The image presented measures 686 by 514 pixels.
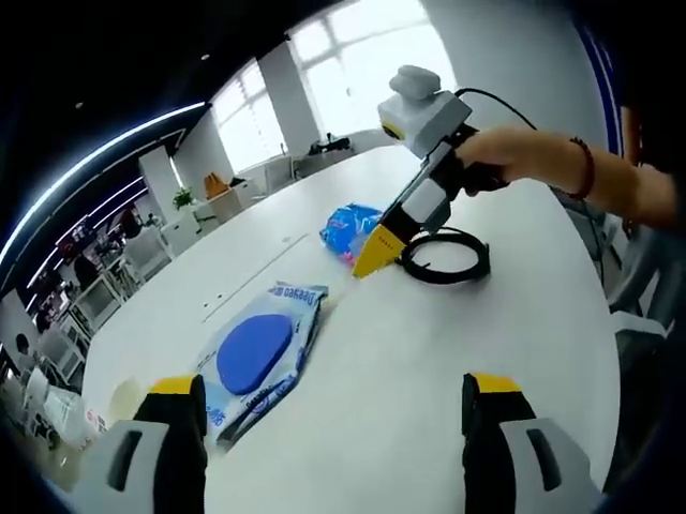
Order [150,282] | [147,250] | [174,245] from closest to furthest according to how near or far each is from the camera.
[150,282] → [147,250] → [174,245]

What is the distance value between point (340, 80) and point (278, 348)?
2.904 metres

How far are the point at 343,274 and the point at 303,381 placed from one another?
17.4cm

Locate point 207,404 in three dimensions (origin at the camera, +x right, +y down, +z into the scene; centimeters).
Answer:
(-14.3, 14.4, 18.5)

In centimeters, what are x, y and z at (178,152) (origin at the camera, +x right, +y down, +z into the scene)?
(-429.8, -317.7, 431.8)

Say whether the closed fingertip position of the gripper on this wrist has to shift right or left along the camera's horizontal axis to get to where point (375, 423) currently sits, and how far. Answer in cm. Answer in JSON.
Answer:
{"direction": "right", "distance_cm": 3.3}

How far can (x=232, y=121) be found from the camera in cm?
317.3

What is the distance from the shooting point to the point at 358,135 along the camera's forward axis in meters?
2.277

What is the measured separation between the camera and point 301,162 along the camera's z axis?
7.793 feet

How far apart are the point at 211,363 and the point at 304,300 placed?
14.6 centimetres

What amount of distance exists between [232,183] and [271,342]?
3575 millimetres

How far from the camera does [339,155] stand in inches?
86.67

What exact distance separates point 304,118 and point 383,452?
321.2 centimetres

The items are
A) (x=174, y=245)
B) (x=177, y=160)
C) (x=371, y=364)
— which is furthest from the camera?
(x=177, y=160)

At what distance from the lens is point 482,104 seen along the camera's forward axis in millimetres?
1326

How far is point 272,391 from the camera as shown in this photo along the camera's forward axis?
0.199 m

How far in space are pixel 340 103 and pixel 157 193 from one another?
4.202 metres

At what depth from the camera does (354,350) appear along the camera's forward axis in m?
0.226

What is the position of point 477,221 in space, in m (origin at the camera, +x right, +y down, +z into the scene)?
(0.256, -0.093, 0.358)

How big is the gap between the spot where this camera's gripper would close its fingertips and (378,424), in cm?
8.9

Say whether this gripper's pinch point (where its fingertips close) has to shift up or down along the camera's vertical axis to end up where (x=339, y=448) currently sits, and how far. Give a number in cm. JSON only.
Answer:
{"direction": "down", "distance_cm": 9.4}

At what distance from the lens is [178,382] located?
0.248 ft

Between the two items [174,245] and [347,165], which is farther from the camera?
[174,245]

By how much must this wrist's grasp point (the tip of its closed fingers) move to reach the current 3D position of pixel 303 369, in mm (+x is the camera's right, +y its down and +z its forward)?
(-35, 53, 98)

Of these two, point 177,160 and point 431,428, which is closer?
point 431,428

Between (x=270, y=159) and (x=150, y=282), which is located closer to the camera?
(x=150, y=282)

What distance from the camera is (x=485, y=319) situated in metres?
0.202
